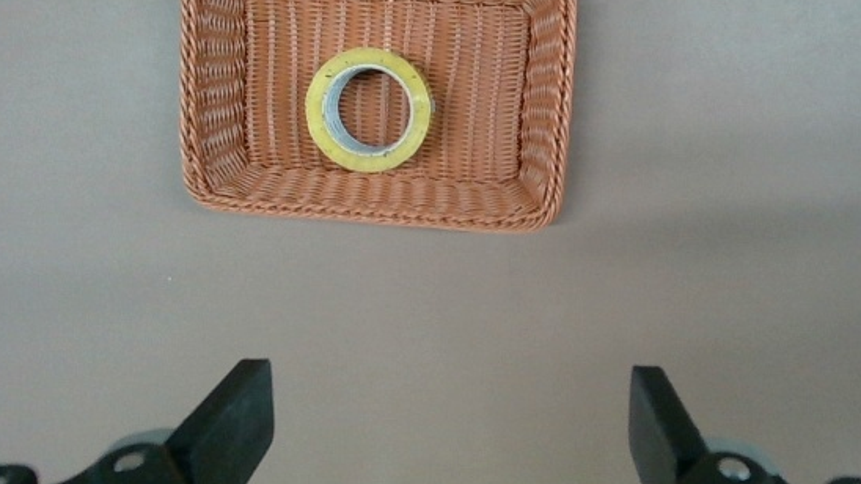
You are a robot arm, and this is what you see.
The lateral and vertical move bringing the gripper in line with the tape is 117 mm to the left and 40 mm up.
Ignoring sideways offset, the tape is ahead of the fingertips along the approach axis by 410 mm.
